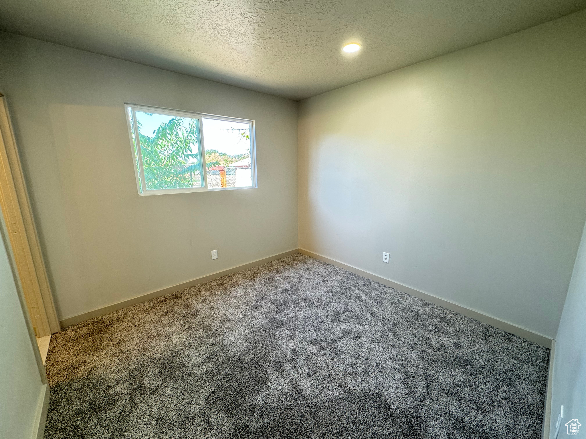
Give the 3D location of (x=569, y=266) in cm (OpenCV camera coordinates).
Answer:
(206, 35, 171)

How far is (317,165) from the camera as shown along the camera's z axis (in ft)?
11.3

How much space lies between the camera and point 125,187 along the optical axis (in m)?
2.28

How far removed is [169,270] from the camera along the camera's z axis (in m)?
2.68

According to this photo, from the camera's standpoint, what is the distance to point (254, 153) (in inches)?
126

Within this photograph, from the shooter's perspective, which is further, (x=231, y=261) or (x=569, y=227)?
(x=231, y=261)

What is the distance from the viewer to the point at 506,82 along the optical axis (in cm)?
183

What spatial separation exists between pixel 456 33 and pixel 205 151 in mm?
2613

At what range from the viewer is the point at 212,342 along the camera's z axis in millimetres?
1916

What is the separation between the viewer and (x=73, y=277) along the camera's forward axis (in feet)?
6.95

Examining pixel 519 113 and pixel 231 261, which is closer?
pixel 519 113

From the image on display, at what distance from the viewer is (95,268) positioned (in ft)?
7.23

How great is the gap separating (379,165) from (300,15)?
5.57 ft

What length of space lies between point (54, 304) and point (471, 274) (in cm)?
381

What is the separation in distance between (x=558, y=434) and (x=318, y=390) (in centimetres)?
112

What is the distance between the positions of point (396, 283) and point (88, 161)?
134 inches

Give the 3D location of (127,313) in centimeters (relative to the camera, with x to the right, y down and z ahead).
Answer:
(-167, 95, 231)

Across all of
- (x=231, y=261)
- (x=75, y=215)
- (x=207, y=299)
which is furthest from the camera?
(x=231, y=261)

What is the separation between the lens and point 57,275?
2.04m

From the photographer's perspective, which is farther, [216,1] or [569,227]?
[569,227]

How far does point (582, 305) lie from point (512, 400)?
734 millimetres

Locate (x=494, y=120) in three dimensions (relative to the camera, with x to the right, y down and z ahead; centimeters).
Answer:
(168, -83, 192)

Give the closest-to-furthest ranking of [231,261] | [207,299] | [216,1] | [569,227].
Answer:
[216,1]
[569,227]
[207,299]
[231,261]
